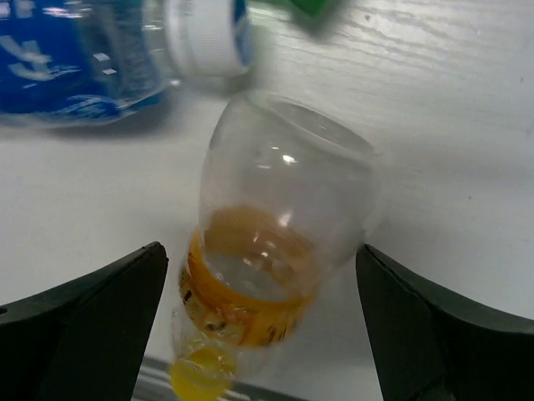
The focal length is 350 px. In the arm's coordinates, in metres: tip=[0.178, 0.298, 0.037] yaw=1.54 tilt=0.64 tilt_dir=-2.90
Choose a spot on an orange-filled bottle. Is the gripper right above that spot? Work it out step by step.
Orange-filled bottle: at (292, 192)
Going straight down, the gripper lands at: (272, 235)
Gap right in the picture ≈ 0.011 m
Gap up in the picture ≈ 0.024 m
Picture right, in the arm's axes = (cos(yaw), sin(yaw)) = (cos(1.54), sin(1.54)) = (0.031, 1.000)
Picture up, in the arm's axes = (-sin(yaw), cos(yaw)) = (-1.000, 0.031)
Move = gap right · picture right + gap up · picture up = 0.011 · (0.031, 1.000) + 0.024 · (-1.000, 0.031) = (-0.024, 0.012) m
Goal = tip + move = (0.178, 0.298) + (-0.024, 0.012) = (0.154, 0.310) m
Length of the move = √((-0.024)² + 0.012²) = 0.027 m
Lined up (within 0.02 m)? 0.027 ≥ 0.02, so no
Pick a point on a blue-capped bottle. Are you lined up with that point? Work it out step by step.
Blue-capped bottle: at (80, 59)
Going straight down, the gripper lands at: (272, 235)
Gap right in the picture ≈ -0.048 m
Gap up in the picture ≈ 0.073 m
Picture right, in the arm's axes = (cos(yaw), sin(yaw)) = (cos(1.54), sin(1.54)) = (0.031, 1.000)
Picture up, in the arm's axes = (-sin(yaw), cos(yaw)) = (-1.000, 0.031)
Move = gap right · picture right + gap up · picture up = -0.048 · (0.031, 1.000) + 0.073 · (-1.000, 0.031) = (-0.074, -0.046) m
Goal = tip + move = (0.178, 0.298) + (-0.074, -0.046) = (0.104, 0.252) m
Length of the move = √((-0.074)² + (-0.046)²) = 0.087 m
Lined up (within 0.02 m)? 0.087 ≥ 0.02, so no
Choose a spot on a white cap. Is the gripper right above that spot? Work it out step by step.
White cap: at (208, 36)
Going straight down, the gripper lands at: (272, 235)
Gap right in the picture ≈ -0.012 m
Gap up in the picture ≈ 0.080 m
Picture right, in the arm's axes = (cos(yaw), sin(yaw)) = (cos(1.54), sin(1.54)) = (0.031, 1.000)
Picture up, in the arm's axes = (-sin(yaw), cos(yaw)) = (-1.000, 0.031)
Move = gap right · picture right + gap up · picture up = -0.012 · (0.031, 1.000) + 0.080 · (-1.000, 0.031) = (-0.080, -0.010) m
Goal = tip + move = (0.178, 0.298) + (-0.080, -0.010) = (0.098, 0.288) m
Length of the move = √((-0.080)² + (-0.010)²) = 0.081 m
Lined up (within 0.02 m)? 0.081 ≥ 0.02, so no
